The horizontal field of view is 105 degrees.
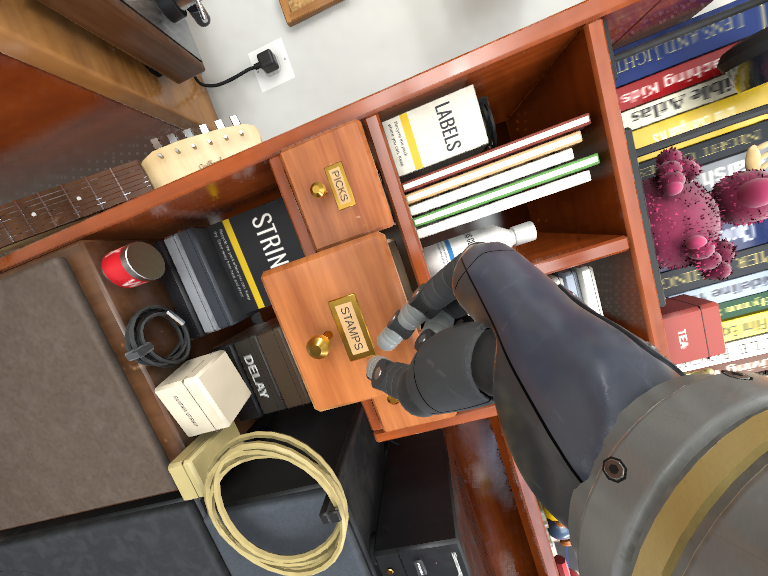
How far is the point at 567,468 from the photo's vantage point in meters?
0.061

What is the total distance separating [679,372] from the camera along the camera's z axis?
7.2cm

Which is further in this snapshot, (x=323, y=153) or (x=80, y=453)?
(x=80, y=453)

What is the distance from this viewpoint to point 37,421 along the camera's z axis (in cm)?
44.2

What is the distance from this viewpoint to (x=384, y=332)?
19.3 cm

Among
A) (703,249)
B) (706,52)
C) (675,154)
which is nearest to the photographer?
(703,249)

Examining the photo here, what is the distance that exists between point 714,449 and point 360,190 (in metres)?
0.332

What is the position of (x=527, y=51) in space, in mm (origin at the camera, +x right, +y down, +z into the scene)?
(153, -252, 317)

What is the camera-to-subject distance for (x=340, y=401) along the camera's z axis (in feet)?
0.781

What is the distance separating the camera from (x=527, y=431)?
0.232 feet

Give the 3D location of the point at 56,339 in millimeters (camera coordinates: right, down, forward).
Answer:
(-451, 71, 409)

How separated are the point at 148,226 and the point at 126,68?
23.0cm

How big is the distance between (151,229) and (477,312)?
1.849 feet

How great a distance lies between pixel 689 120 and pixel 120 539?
1024 millimetres

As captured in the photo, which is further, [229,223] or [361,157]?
[229,223]

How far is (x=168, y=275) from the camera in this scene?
0.486m

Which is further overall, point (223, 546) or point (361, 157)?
point (223, 546)

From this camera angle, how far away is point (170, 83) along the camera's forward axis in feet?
1.723

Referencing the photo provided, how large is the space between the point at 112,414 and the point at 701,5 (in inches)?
36.47

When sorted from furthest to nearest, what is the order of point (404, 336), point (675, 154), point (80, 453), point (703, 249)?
point (80, 453), point (675, 154), point (703, 249), point (404, 336)

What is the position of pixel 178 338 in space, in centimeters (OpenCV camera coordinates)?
(-33.7, 8.3, 48.9)

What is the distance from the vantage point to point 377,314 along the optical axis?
8.68 inches

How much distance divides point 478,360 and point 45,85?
60.9 centimetres
